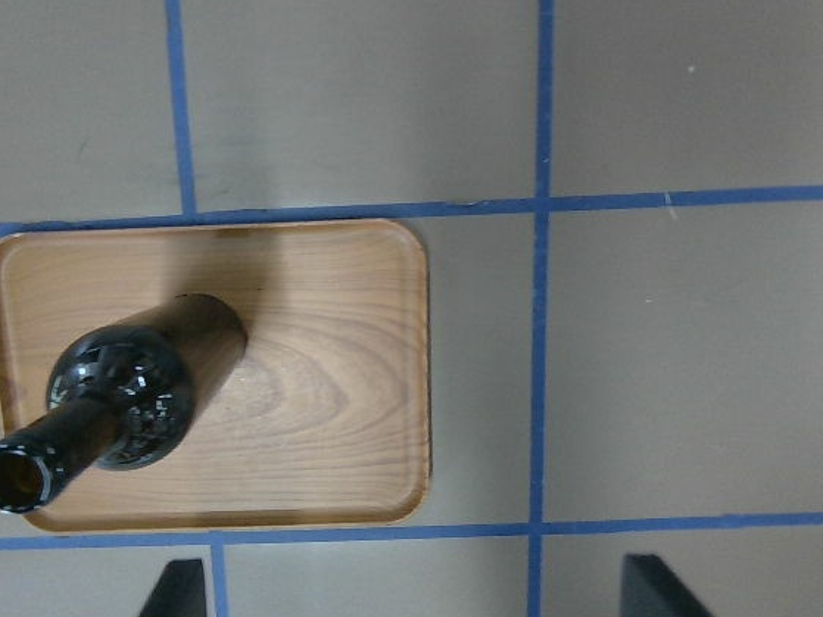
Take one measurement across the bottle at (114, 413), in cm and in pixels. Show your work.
True span ≈ 6.9 cm
Edge pixels: (83, 337), (136, 467)
Apparent span = √((136 - 83)² + (467 - 337)²) = 140 px
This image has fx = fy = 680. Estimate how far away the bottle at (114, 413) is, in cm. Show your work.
Depth = focal length · true span / apparent span = 680 · 6.9 / 140 = 33.5 cm
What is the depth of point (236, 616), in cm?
53.4
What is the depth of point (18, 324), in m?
0.49
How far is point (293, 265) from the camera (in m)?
0.48
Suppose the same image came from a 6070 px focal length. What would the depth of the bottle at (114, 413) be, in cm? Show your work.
Depth = focal length · true span / apparent span = 6070 · 6.9 / 140 = 299.2 cm
